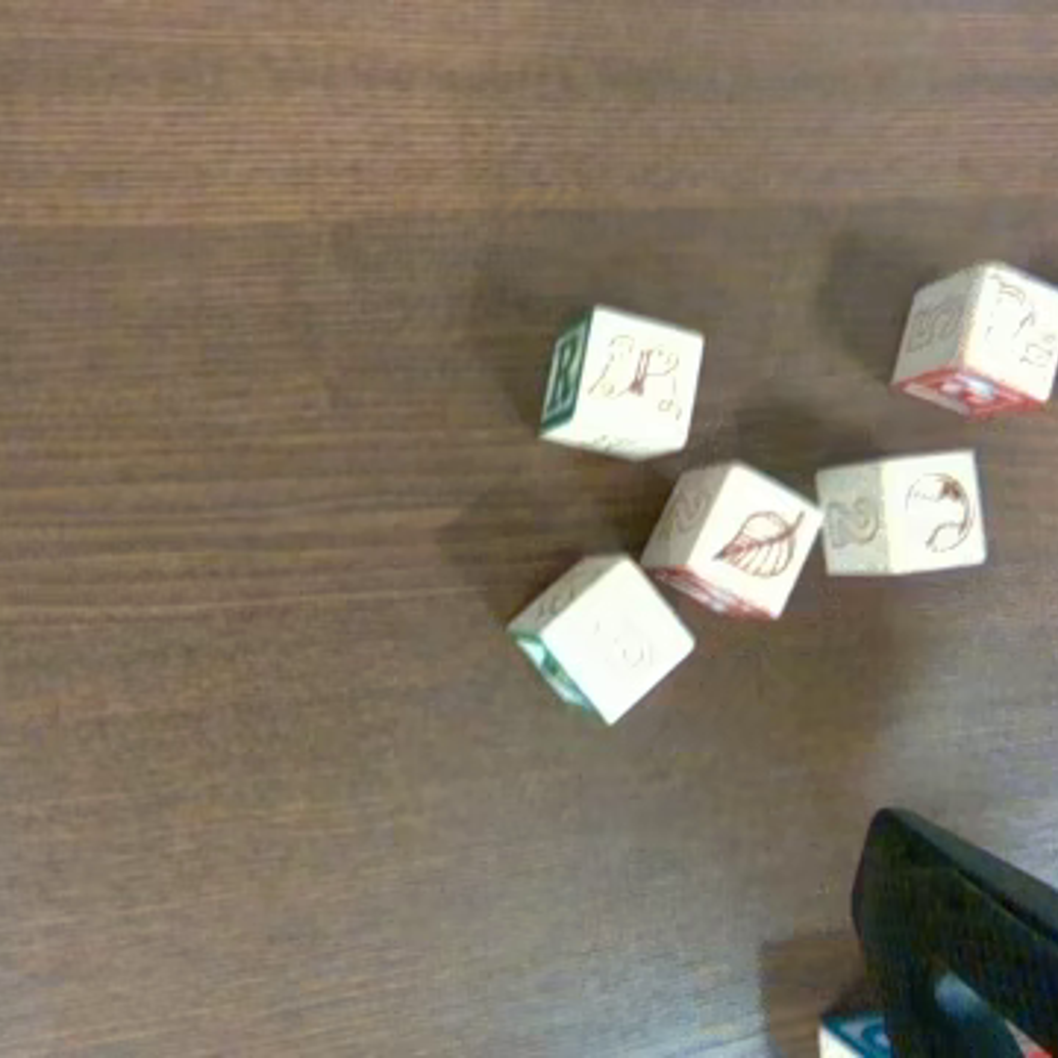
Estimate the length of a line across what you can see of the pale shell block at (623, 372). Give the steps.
Actual size ≈ 3.6 cm
Opposite edges: (608, 454), (635, 316)
Apparent size = √((635 - 608)² + (454 - 316)²) = 141 px
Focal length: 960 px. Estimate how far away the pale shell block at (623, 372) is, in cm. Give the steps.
Distance = focal length × actual size / apparent size = 960 × 3.6 / 141 = 24.5 cm
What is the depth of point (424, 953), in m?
0.256
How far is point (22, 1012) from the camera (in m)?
0.239
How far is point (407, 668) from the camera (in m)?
0.259
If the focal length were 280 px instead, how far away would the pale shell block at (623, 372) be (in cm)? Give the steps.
Distance = focal length × actual size / apparent size = 280 × 3.6 / 141 = 7.1 cm
